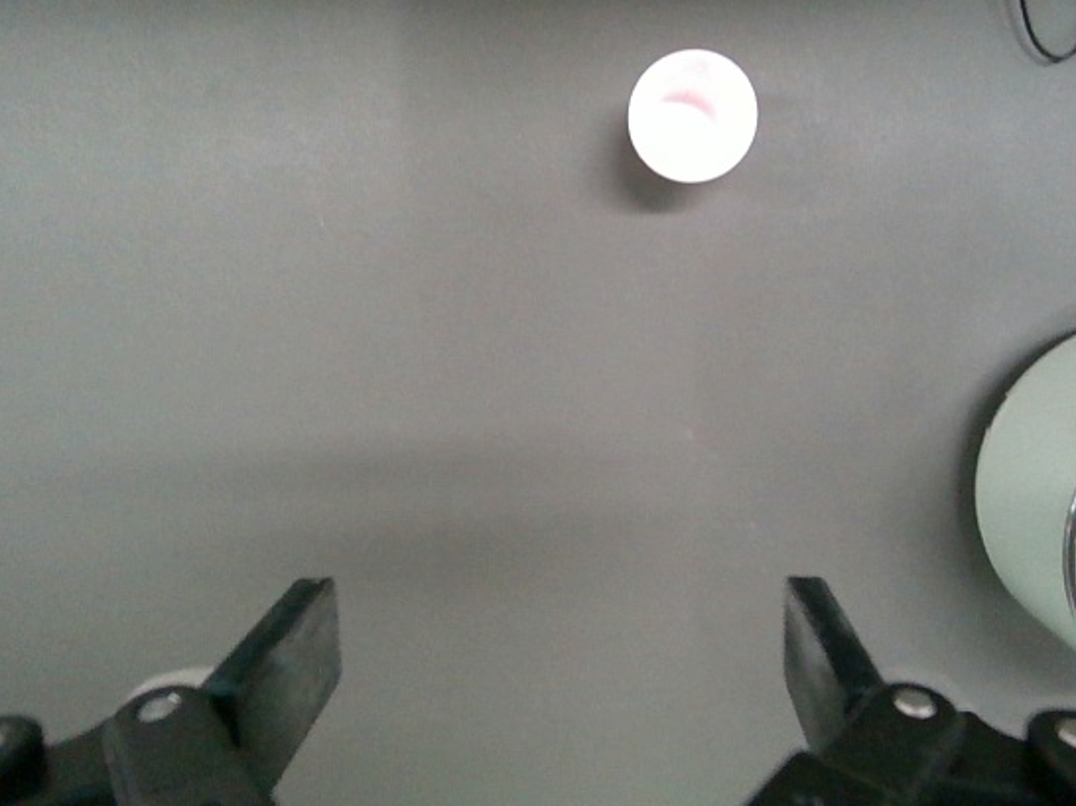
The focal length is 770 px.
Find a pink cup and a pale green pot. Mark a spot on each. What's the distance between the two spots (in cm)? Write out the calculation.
Pink cup: pixel (690, 119), depth ≈ 53.0 cm
Pale green pot: pixel (1065, 473), depth ≈ 44.4 cm
Offset across the image ≈ 31.3 cm
Depth offset = 53.0 - 44.4 = 8.6 cm
Total distance = √(offset across the image² + depth offset²) = √(31.3² + 8.6²) = 32.5 cm
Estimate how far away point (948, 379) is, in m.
0.56
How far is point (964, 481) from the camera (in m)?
0.56
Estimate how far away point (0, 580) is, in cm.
58.8
